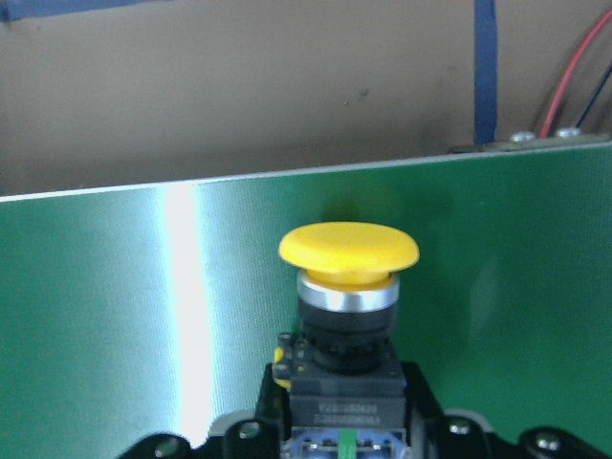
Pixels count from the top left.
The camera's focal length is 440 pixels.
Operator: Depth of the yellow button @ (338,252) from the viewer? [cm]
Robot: Roughly 13 centimetres from the viewpoint.
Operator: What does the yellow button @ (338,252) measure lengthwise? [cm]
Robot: around 4 centimetres
